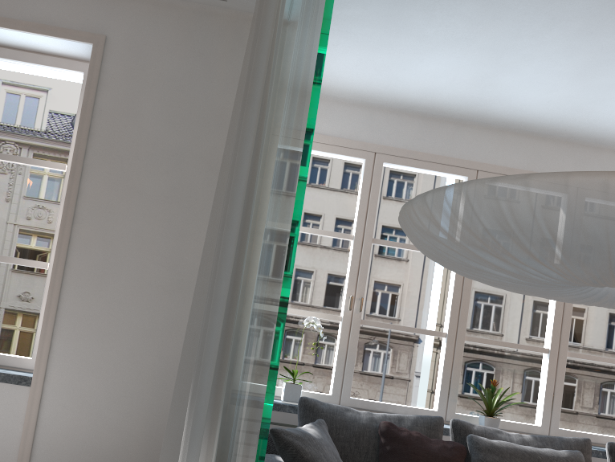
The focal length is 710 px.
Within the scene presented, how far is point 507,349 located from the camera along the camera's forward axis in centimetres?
5230

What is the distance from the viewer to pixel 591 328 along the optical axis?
50.4 meters

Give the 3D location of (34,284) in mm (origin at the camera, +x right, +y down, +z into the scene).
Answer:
(-23394, 4607, 60200)

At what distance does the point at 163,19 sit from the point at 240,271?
7.29 feet

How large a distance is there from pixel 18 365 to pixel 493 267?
2.54 meters

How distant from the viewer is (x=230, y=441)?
1.71 m

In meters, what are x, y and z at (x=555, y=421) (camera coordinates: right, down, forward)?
(1.60, 1.23, 4.55)

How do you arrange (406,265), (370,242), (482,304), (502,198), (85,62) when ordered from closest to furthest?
(502,198) < (85,62) < (370,242) < (482,304) < (406,265)

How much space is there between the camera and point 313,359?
59.1m

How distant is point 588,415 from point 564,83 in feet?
165

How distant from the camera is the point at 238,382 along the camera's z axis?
1878 mm

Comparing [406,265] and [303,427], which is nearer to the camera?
[303,427]

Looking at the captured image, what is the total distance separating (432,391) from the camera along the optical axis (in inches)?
2104

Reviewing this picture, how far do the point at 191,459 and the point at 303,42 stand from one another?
1.04 m

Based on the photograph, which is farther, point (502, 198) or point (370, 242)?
point (370, 242)

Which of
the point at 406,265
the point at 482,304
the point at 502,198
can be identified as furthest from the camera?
the point at 406,265

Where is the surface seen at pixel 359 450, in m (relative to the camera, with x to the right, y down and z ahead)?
(0.27, 1.16, 3.68)

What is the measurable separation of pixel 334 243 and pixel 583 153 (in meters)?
56.1

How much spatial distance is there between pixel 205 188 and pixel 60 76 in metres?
30.3

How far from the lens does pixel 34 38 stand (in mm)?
3650

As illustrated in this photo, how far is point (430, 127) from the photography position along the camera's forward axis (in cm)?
476

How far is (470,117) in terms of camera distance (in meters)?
4.72

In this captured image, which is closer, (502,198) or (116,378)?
(502,198)
